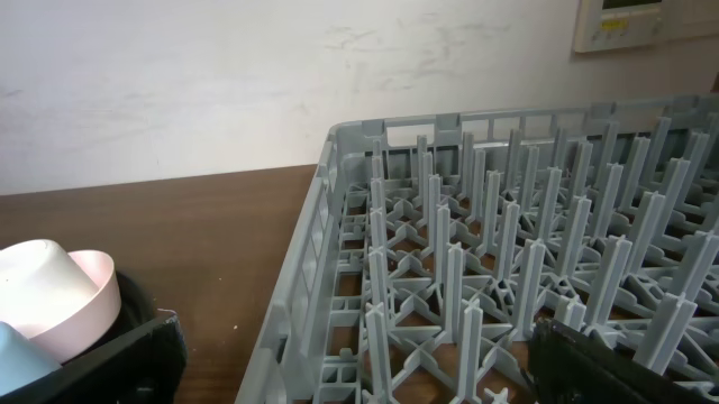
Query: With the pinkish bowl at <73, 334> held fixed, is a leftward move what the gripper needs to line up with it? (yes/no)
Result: yes
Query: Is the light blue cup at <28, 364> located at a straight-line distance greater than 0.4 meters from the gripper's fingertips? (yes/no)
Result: no
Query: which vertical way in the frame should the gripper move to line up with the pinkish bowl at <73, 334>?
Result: down
